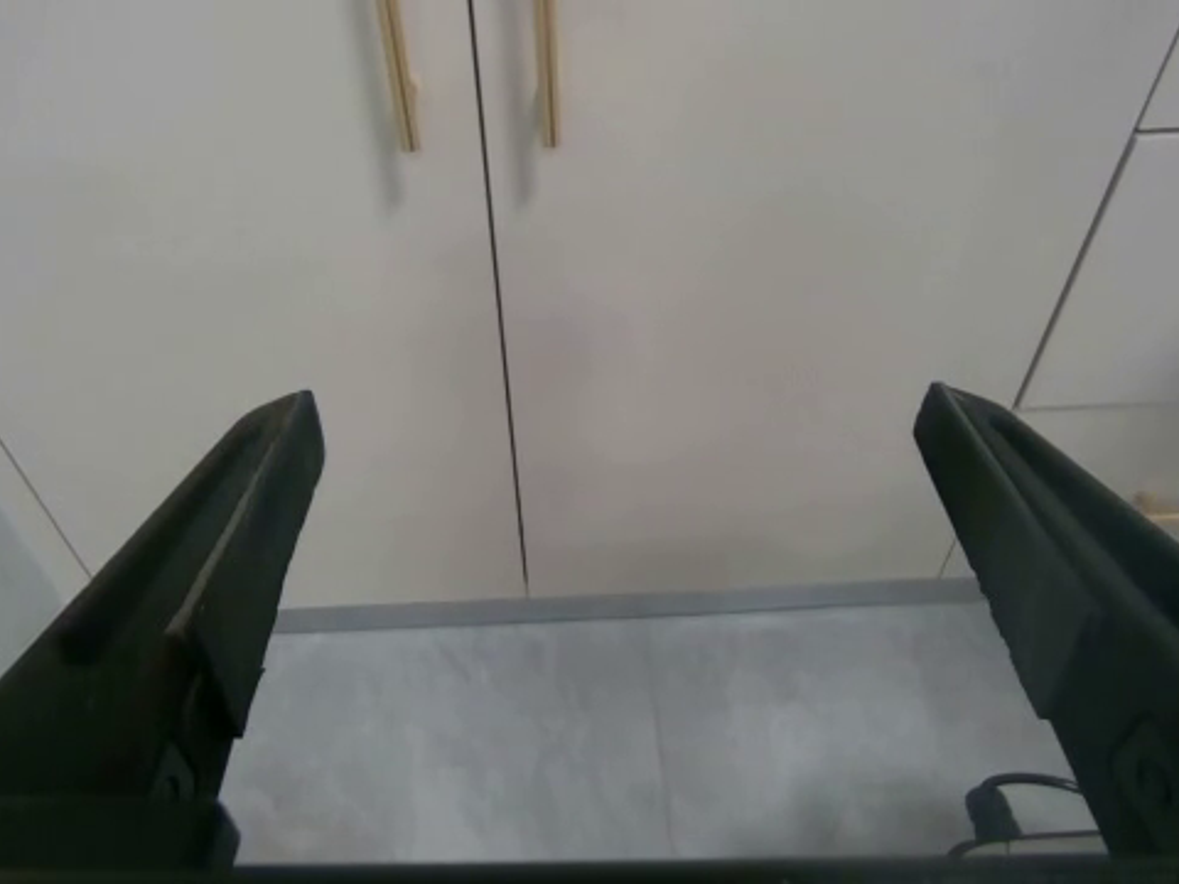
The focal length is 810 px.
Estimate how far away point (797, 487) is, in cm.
71.8
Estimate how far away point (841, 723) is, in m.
0.804
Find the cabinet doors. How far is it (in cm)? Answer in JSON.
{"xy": [765, 295], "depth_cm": 58.0}
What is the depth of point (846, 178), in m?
0.523
